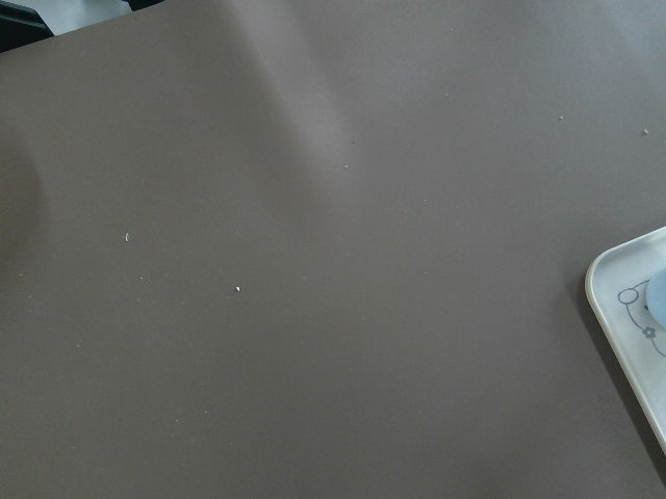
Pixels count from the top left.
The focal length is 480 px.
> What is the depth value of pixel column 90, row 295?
38.2 centimeters.
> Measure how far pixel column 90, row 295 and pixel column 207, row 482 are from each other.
17.0 centimeters.
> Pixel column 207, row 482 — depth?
35.7 centimeters.
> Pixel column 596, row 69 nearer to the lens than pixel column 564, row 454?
Nope.
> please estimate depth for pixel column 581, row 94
44.8 centimeters.
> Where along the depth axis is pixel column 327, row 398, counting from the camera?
37.5 centimeters.
